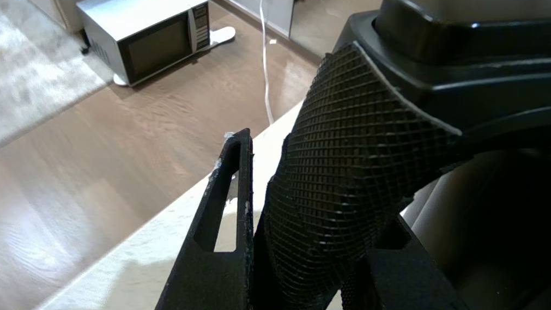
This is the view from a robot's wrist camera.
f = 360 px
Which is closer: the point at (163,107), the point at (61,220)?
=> point at (61,220)
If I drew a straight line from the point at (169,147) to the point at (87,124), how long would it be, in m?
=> 0.40
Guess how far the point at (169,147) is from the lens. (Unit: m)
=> 1.49
